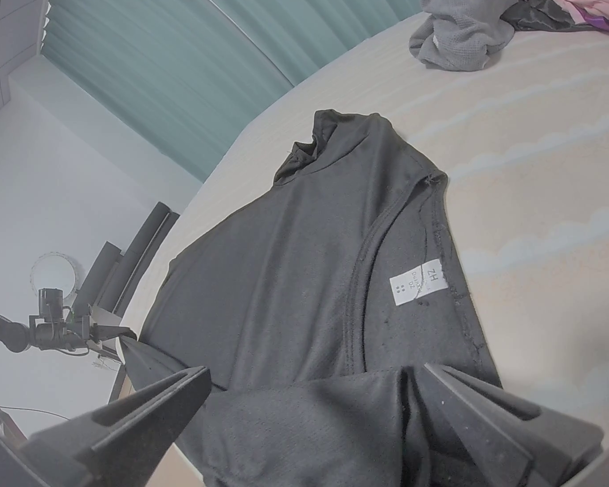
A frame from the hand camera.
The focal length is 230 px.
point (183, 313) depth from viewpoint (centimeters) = 33.2
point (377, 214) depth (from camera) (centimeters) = 17.6
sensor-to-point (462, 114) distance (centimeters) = 18.0
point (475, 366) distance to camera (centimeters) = 8.1
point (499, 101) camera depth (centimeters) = 15.6
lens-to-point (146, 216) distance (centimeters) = 210.1
